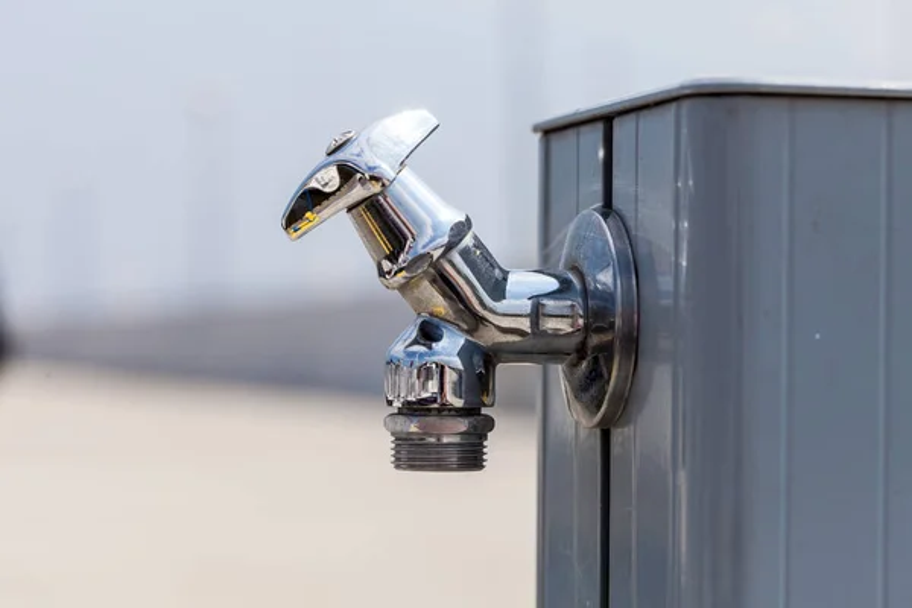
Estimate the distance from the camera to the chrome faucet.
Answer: 28.3in
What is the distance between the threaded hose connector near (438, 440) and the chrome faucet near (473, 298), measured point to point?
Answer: 1.6in
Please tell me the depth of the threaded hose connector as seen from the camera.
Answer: 28.1in
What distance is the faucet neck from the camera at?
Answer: 28.2in
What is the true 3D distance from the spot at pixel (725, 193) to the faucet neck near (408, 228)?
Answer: 3.6in
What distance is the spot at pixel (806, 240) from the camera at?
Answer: 26.8in
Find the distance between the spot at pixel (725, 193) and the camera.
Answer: 26.6in
